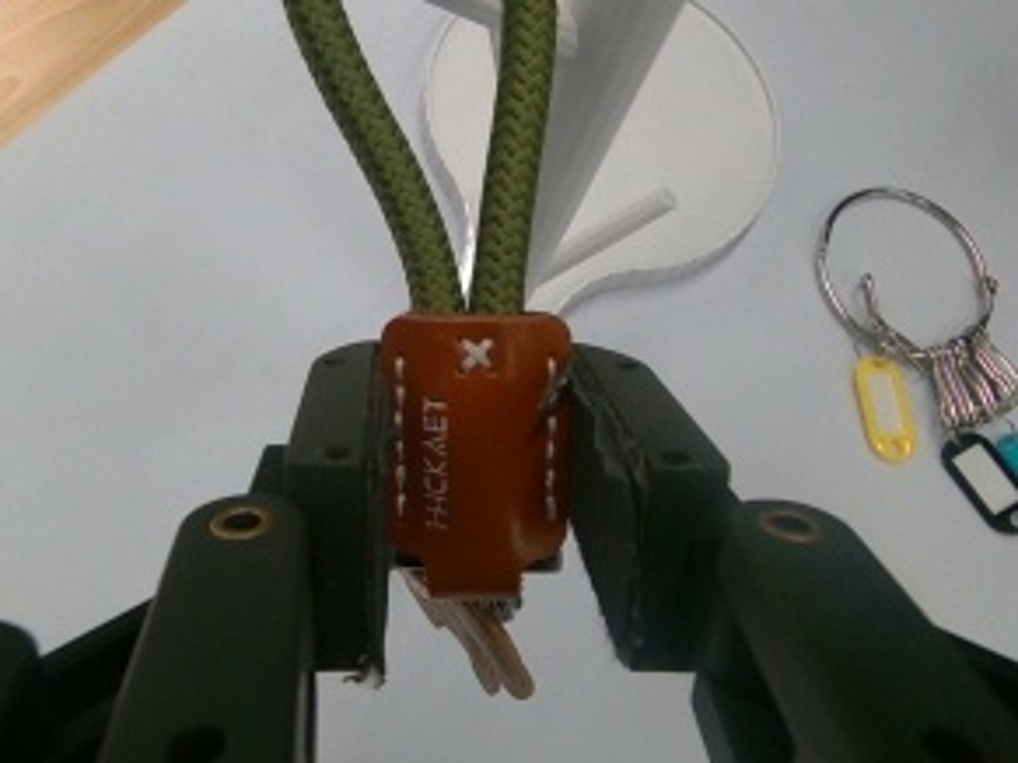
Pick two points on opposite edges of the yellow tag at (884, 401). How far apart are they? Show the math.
True size ~ 4.5 cm
Opposite edges: (875, 359), (896, 458)
Size in the image = sqrt((896 - 875)**2 + (458 - 359)**2) = 101 px
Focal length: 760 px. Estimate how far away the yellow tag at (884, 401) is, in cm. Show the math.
Distance = focal length * true size / size in the image = 760 * 4.5 / 101 = 33.9 cm
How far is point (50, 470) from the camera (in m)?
0.29
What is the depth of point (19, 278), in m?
0.31
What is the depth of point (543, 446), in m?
0.10
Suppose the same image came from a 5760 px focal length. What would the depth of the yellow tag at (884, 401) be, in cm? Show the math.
Distance = focal length * true size / size in the image = 5760 * 4.5 / 101 = 256.6 cm
